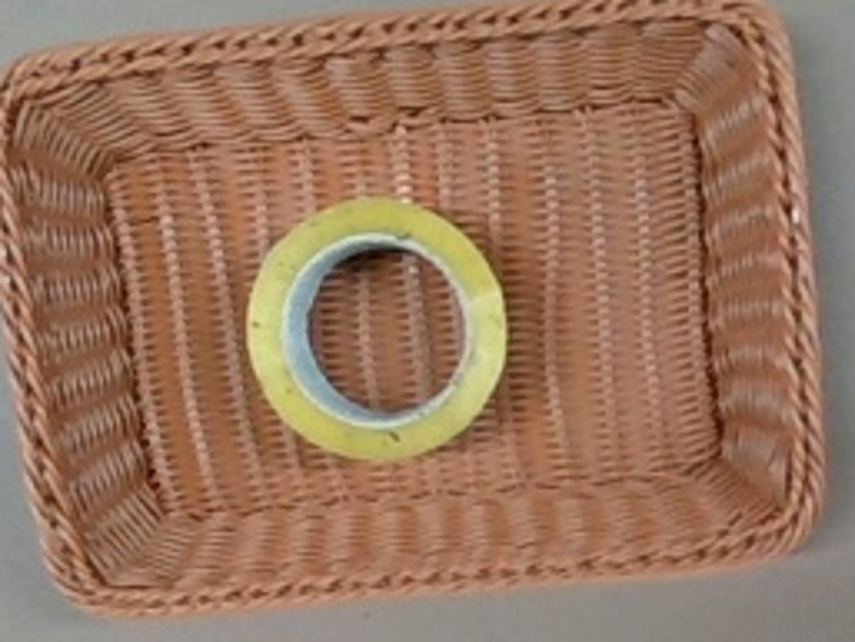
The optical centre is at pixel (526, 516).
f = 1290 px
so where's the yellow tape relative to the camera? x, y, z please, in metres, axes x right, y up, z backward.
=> (-0.071, 0.122, -0.546)
